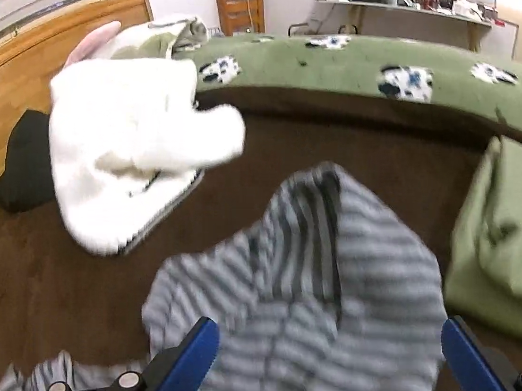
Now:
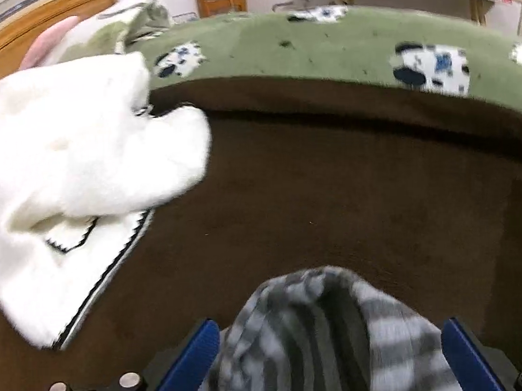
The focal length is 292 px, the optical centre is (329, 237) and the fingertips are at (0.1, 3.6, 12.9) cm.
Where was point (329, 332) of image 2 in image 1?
[324, 207]
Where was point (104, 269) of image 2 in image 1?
[167, 203]
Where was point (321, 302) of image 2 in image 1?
[320, 189]
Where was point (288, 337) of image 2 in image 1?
[300, 213]
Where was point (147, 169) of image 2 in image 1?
[201, 143]
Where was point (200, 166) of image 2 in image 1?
[238, 145]
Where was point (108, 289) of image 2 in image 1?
[171, 214]
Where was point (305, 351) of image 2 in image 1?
[310, 222]
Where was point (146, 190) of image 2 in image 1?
[200, 156]
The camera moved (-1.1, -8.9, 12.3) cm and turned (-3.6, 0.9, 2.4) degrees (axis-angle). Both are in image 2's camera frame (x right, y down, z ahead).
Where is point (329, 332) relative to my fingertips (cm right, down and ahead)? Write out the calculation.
In image 1: (324, 207)
Lens distortion: small
With the camera's turn undone = (324, 207) rotated by (3.6, -0.9, -2.4) degrees = (318, 189)
Shift in y = 189 - 332 = -143 px
Pixels from centre = 189 - 237 = -48 px
Depth = (focal length × move down - pixels from centre × move ahead) / shift = (292 × (-8.9) - (-48) × 12.3) / (-143) = (-2598.8 - (-590.4)) / (-143) = -2008.4 / (-143) = 14.0 cm
Right of the camera = (x - centre x) × depth / focal length = (329 - 329) × 14.0 / 292 = 0.0 cm
Down from the camera = (y - centre y) × depth / focal length = (332 - 237) × 14.0 / 292 = 4.6 cm
Offset = (right, down, depth) - fingertips = (0.0, 4.6, 14.0) - (0.1, 3.6, 12.9) = (-0.1, 1.0, 1.1) cm
If I closed now, would that point be between the fingertips? maybe
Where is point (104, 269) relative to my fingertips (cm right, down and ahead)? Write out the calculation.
In image 1: (167, 203)
Lens distortion: too large to triangulate
Estimated depth ≈ 21.5 cm
Right of the camera ≈ -21.4 cm
Down from the camera ≈ 3.1 cm
Offset = (right, down, depth) - fingertips = (-21.4, 3.1, 21.5) - (0.1, 3.6, 12.9) = (-21.5, -0.5, 8.6) cm
If I closed now, would that point be between the fingertips? no
